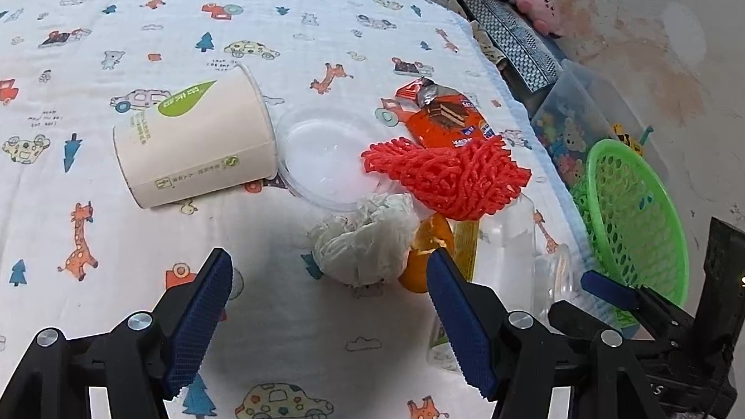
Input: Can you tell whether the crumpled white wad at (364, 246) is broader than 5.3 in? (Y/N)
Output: N
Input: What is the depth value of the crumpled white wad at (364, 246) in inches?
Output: 6.7
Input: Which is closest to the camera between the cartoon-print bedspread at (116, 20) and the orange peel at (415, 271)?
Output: orange peel
